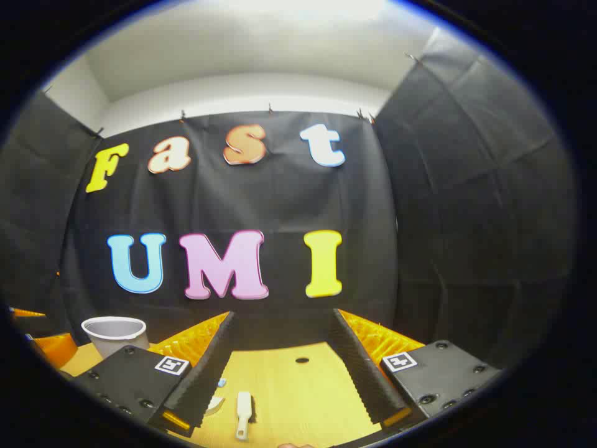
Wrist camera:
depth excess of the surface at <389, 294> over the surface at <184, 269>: 97 mm.
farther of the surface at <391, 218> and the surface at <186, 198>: The surface at <391, 218>.
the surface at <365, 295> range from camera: 642 mm.
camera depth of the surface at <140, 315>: 461 mm.
